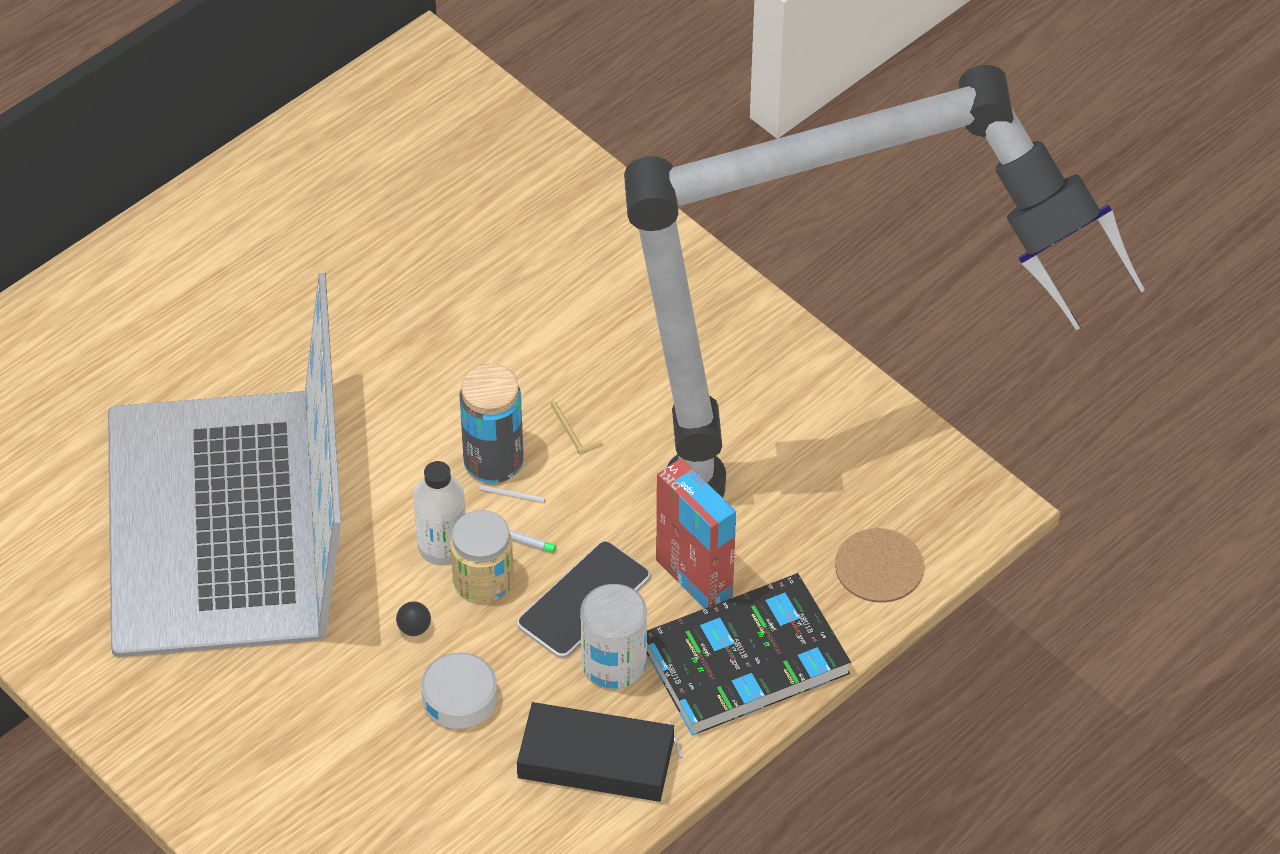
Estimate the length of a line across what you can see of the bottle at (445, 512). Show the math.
Physical size ≈ 5.7 cm
Edges: (415, 514), (464, 511)
Apparent size = √((464 - 415)² + (514 - 511)²) = 49 px
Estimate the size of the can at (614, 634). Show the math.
Physical size ≈ 12.4 cm
Edges: (614, 584), (614, 688)
Apparent size = 688 - 584 = 104 px
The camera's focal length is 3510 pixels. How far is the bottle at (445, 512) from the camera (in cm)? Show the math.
Depth = focal length × physical size / apparent size = 3510 × 5.7 / 49 = 408.3 cm
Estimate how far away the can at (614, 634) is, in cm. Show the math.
Depth = focal length × physical size / apparent size = 3510 × 12.4 / 104 = 418.5 cm
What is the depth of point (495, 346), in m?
4.281
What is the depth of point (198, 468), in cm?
415.1
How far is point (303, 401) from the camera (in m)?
4.214
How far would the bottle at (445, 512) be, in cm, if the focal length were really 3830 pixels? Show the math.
Depth = focal length × physical size / apparent size = 3830 × 5.7 / 49 = 445.5 cm
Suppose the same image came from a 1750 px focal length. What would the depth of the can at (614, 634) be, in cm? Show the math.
Depth = focal length × physical size / apparent size = 1750 × 12.4 / 104 = 208.7 cm
